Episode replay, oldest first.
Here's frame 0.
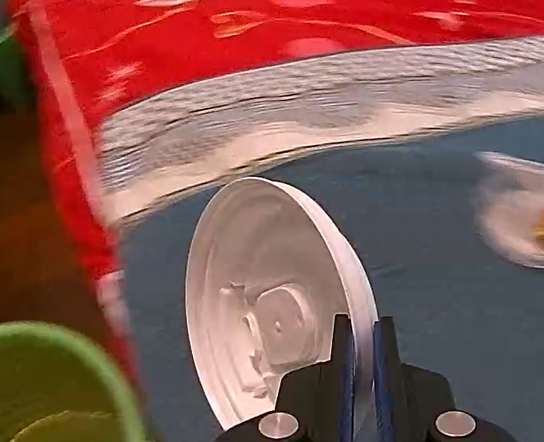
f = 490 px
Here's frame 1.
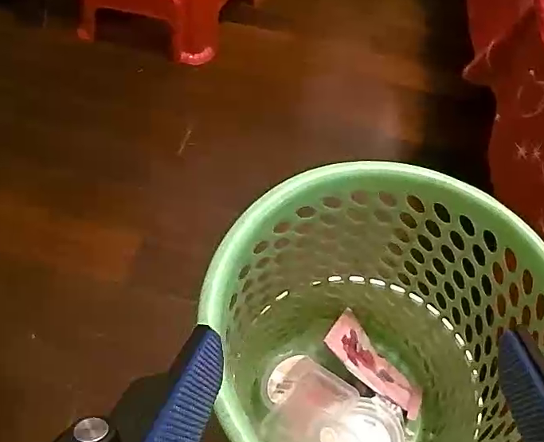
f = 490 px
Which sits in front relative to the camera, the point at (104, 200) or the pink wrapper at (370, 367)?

the pink wrapper at (370, 367)

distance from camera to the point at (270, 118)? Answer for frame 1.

about 0.965 meters

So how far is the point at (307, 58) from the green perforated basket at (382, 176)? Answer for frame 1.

about 0.806 meters

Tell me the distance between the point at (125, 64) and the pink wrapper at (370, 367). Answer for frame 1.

about 0.850 meters

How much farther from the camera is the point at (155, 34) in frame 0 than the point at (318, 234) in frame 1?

0.229 meters

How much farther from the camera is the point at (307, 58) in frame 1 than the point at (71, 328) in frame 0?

0.179 meters

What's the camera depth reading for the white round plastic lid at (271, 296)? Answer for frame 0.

about 0.166 meters

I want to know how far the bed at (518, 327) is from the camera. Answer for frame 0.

about 0.261 meters

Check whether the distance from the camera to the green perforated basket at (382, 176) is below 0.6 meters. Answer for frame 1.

yes

